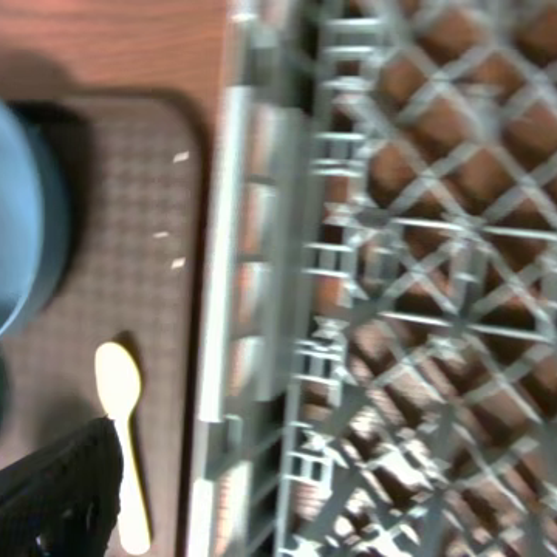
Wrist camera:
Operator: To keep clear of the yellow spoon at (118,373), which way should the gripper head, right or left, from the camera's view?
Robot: right
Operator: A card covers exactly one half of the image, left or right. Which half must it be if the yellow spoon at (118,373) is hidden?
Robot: left
